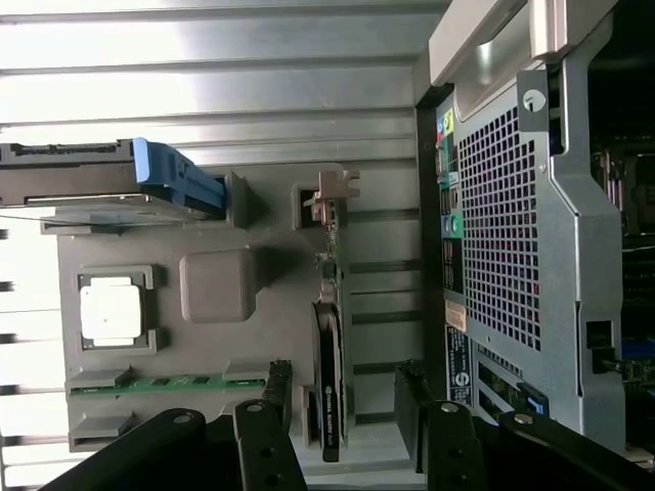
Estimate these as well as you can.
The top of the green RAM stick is 3.0 centimeters above the work surface.
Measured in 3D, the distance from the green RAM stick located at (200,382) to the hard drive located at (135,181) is 18.4 centimeters.
